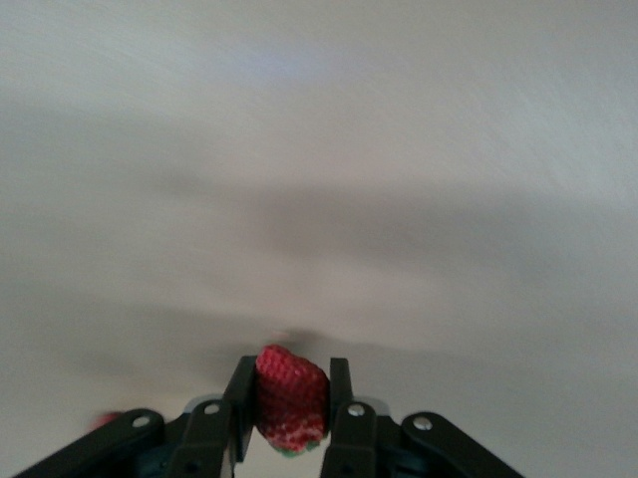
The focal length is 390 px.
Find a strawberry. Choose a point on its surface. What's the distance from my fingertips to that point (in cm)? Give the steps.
Where the fingertips would meet: pixel (296, 380), depth ~ 16.4 cm
Strawberry: pixel (289, 397), depth ~ 14.0 cm
Ahead = object depth - fingertip depth = 14.0 - 16.4 = -2.4 cm
Right of the fingertips ~ -0.1 cm
Down from the fingertips ~ -0.2 cm
Straight-line distance = sqrt(ahead**2 + right**2 + down**2) = sqrt((-2.4)**2 + (-0.1)**2 + (-0.2)**2) = 2.4 cm
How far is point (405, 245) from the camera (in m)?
0.172
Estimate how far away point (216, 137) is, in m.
0.159
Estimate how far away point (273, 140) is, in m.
0.160
